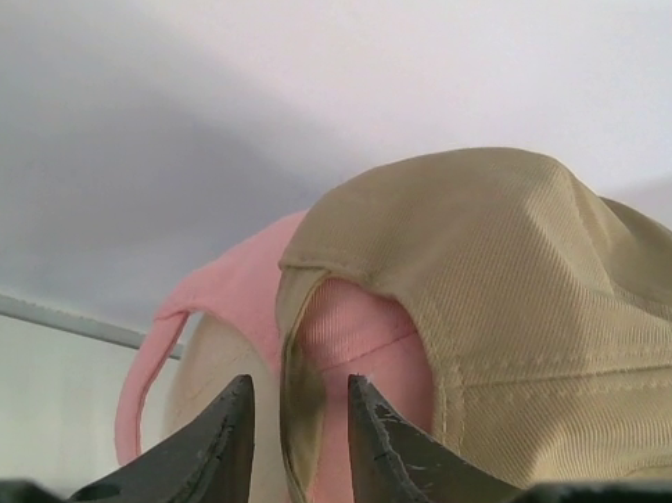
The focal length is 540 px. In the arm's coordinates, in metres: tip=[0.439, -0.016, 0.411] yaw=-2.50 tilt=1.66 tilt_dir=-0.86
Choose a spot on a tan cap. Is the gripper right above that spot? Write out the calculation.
Tan cap: pixel (585, 345)
Going straight down, the gripper lands at: (294, 393)
Gap right in the image ≈ 0.042 m
Gap up in the image ≈ -0.004 m
Image right, in the arm's axes = (cos(yaw), sin(yaw)) = (cos(-2.50), sin(-2.50)) = (-0.801, -0.598)
Image up, in the arm's axes = (-sin(yaw), cos(yaw)) = (0.598, -0.801)
Move = gap right · image right + gap up · image up = 0.042 · (-0.801, -0.598) + (-0.004) · (0.598, -0.801) = (-0.036, -0.022) m
New position = tip + move = (0.439, -0.016) + (-0.036, -0.022) = (0.403, -0.038) m
Length of the move = √((-0.036)² + (-0.022)²) = 0.042 m
Lined up (within 0.02 m)? 0.042 ≥ 0.02, so no
